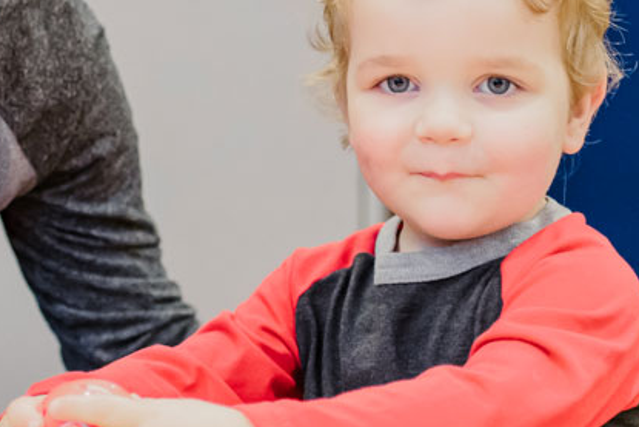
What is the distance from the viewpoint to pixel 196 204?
5.60ft

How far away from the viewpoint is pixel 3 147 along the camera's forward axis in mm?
1235

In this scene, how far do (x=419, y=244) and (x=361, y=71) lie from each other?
0.12 meters

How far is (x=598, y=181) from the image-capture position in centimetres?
158

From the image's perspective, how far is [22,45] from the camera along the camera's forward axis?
122 centimetres

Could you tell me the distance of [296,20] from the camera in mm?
1665

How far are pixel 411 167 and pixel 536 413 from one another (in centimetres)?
18

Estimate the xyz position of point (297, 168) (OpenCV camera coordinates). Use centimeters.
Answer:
(-3, -5, 168)

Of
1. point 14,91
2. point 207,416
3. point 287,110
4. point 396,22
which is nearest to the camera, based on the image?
point 207,416

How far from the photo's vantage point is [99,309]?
1347 millimetres

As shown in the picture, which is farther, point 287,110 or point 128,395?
point 287,110

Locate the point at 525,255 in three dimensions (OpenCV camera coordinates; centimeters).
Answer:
(12, 2, 83)

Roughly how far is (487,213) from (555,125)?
0.07 metres

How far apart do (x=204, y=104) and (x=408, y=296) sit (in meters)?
0.87

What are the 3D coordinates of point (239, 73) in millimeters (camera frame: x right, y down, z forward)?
(-97, -170, 1689)

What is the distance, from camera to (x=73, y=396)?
2.33ft

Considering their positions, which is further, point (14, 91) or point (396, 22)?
point (14, 91)

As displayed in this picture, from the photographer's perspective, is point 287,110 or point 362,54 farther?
point 287,110

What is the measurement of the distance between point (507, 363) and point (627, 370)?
82 mm

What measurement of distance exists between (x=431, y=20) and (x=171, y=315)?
60cm

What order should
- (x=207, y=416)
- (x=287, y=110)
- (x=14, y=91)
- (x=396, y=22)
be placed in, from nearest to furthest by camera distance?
(x=207, y=416) → (x=396, y=22) → (x=14, y=91) → (x=287, y=110)

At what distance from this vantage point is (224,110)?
5.55 feet

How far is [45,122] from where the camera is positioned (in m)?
1.25
